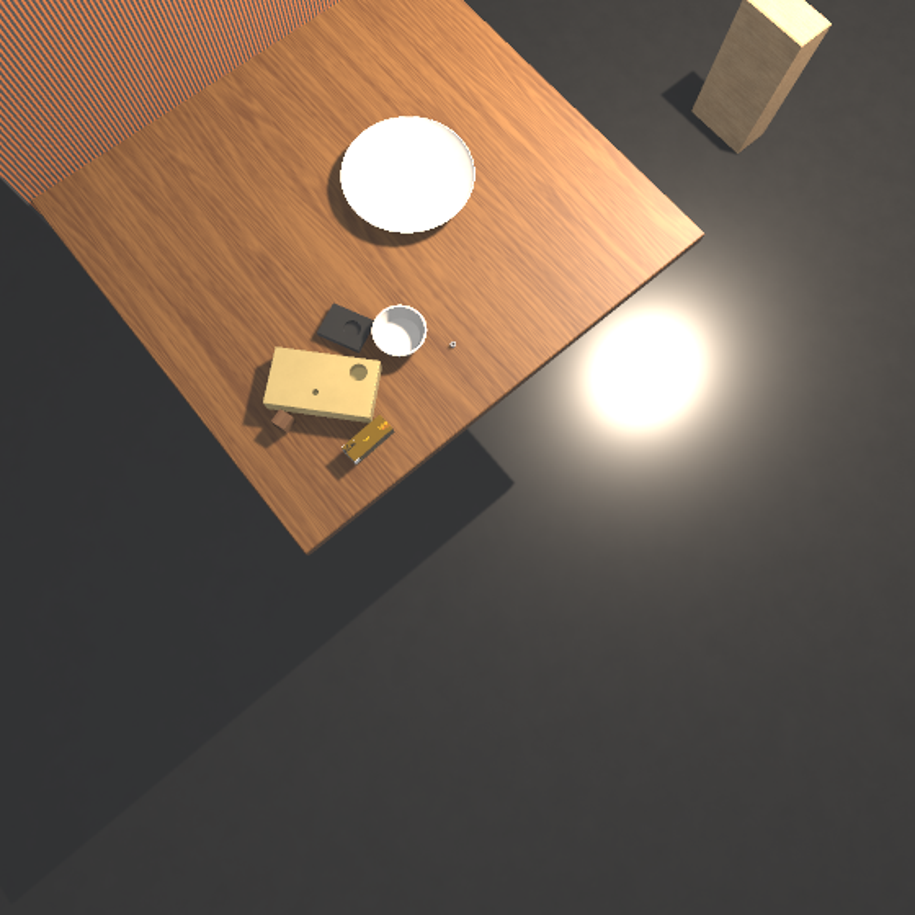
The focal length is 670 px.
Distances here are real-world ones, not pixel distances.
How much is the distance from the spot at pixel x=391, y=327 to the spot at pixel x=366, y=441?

23 centimetres

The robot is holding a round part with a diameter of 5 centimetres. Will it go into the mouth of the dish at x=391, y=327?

yes

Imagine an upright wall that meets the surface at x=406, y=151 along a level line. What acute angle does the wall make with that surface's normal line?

0°

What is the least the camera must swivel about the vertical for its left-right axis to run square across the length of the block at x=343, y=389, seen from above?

83°

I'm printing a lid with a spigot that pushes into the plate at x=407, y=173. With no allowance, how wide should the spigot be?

26 centimetres

